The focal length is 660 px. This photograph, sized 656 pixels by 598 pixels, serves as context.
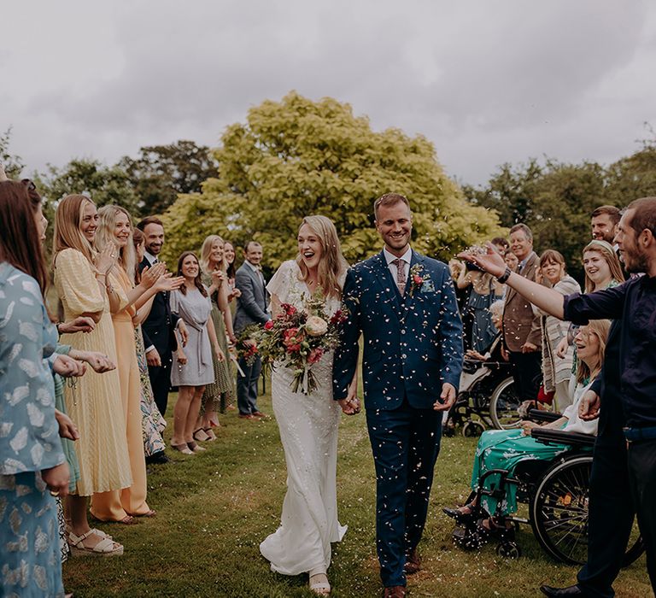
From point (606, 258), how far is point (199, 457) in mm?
5017

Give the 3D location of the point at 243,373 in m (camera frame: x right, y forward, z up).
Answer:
(-1.27, 9.80, -1.12)

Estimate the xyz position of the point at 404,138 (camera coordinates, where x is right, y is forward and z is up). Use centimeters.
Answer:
(314, 2692, 657)

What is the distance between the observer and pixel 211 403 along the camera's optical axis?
9.02 metres

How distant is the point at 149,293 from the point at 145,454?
90.3 inches

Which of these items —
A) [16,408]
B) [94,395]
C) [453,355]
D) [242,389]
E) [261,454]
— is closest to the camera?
[16,408]

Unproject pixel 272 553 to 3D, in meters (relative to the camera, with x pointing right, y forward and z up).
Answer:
(-0.40, 4.68, -1.81)

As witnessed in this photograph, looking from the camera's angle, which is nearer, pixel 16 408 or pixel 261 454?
pixel 16 408

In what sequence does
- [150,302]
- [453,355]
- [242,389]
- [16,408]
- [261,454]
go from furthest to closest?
[242,389] → [261,454] → [150,302] → [453,355] → [16,408]

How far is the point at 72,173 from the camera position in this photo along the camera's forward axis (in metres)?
32.0

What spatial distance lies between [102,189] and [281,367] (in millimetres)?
30126

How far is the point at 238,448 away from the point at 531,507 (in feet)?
14.8

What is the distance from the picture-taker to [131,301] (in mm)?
5656

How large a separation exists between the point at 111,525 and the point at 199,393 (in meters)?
2.84

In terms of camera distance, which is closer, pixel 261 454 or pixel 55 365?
pixel 55 365

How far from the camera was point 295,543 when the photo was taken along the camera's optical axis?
4.50 m

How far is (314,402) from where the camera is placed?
15.1ft

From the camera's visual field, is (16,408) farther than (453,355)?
No

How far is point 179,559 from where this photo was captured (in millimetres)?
4770

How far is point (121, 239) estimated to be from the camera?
592 centimetres

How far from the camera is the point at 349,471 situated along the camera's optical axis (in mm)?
7094

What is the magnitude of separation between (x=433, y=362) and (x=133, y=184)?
1854 inches

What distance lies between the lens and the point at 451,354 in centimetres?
425
